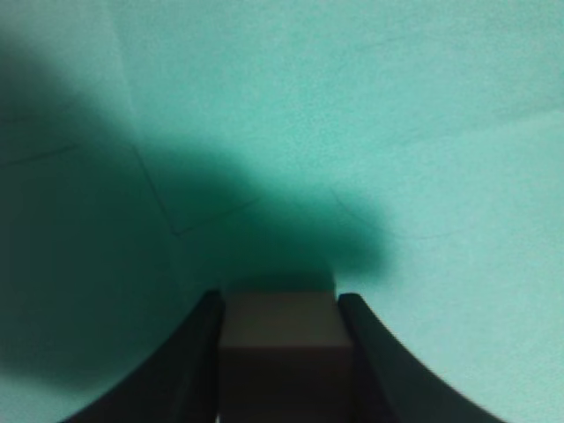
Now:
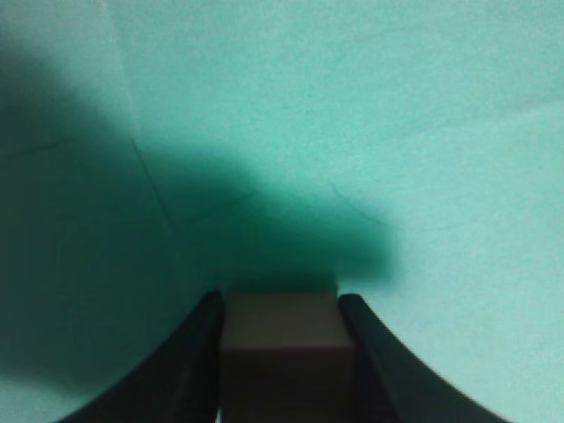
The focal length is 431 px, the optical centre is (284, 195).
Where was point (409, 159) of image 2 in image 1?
[409, 166]
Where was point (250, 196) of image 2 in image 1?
[252, 203]
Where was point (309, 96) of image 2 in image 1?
[311, 104]
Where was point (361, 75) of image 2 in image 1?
[362, 83]
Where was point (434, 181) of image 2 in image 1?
[433, 189]
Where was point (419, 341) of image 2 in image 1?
[417, 347]
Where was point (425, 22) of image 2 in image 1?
[425, 31]
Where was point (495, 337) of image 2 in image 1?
[493, 343]
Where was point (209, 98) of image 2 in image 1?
[211, 105]
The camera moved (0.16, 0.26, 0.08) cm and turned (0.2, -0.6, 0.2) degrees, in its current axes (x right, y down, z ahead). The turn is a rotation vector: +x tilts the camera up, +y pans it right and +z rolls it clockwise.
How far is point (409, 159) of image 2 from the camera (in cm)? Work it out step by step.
Same point in image 1: (409, 166)
Lens distortion: small
With the camera's turn undone = (409, 166) rotated by (-0.2, 0.6, -0.2) degrees = (414, 167)
Parallax in y = 167 - 159 = 8 px, too small to triangulate
Depth by eye: about 12.7 cm
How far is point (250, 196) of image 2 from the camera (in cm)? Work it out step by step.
Same point in image 1: (252, 203)
Lens distortion: small
With the camera's turn undone = (252, 203) rotated by (-0.2, 0.6, -0.2) degrees = (257, 205)
Parallax in y = 205 - 196 = 9 px, too small to triangulate
Depth by eye: about 12.5 cm
